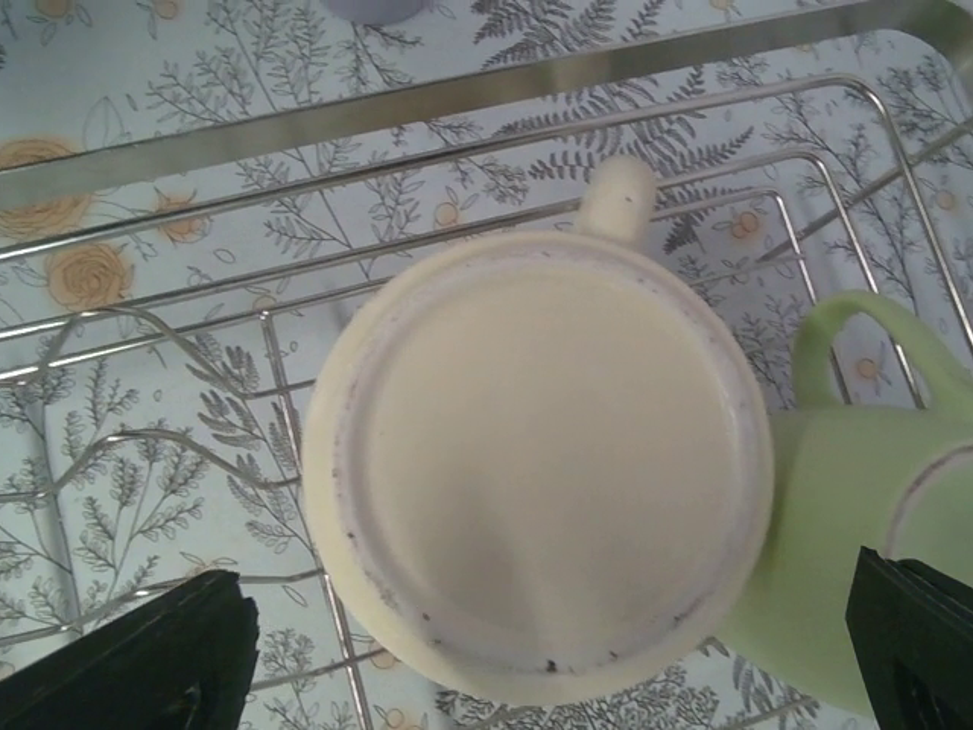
1. Judging by the image, how wide do you think the cream mug located at column 538, row 457 is?
about 3.9 inches
2. Need depth of the cream mug located at column 538, row 457 from the camera.
about 5.4 inches
3. What is the depth value of the pale green cup?
about 5.1 inches
